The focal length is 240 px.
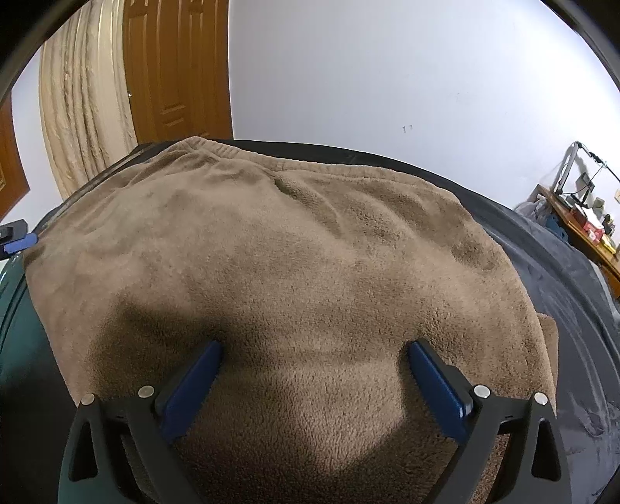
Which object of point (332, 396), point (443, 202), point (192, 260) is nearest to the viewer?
point (332, 396)

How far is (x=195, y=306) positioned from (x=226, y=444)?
7.0 cm

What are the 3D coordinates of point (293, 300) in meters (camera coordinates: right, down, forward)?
(-0.010, 0.014, 0.117)

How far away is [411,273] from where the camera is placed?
0.13 m

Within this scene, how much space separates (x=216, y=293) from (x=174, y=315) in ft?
0.09

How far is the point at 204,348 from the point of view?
9.4 cm

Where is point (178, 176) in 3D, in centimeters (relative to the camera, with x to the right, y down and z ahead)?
(-14.3, -10.0, 20.9)

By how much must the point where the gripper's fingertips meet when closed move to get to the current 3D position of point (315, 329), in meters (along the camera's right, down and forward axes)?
(-0.001, -0.010, -0.020)

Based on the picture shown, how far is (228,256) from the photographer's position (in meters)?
0.13

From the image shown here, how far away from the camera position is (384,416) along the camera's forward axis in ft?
0.28

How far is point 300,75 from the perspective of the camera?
1118 mm

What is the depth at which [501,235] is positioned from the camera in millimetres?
245

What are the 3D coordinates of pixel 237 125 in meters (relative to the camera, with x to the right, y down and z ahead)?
(-0.597, -1.140, 1.539)

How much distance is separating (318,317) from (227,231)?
0.08m

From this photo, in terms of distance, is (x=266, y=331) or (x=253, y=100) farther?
(x=253, y=100)

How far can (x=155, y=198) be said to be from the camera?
17.9 centimetres

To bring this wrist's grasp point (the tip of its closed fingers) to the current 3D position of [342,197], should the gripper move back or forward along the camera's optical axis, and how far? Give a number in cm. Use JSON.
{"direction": "forward", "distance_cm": 5.6}

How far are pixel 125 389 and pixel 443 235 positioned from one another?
22.4 centimetres

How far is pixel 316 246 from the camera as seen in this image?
14.3 cm

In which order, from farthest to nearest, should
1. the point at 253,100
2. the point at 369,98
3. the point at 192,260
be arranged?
the point at 253,100, the point at 369,98, the point at 192,260

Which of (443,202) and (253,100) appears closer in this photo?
(443,202)

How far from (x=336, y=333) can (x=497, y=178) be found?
5.064 ft

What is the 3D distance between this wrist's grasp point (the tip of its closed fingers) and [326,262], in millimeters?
43

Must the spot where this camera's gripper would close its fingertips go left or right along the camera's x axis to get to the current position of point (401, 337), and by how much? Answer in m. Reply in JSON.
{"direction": "right", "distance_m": 0.040}

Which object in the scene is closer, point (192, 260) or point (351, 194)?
point (192, 260)

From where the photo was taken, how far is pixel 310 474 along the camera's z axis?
6.9 cm

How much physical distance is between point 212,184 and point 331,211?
118mm
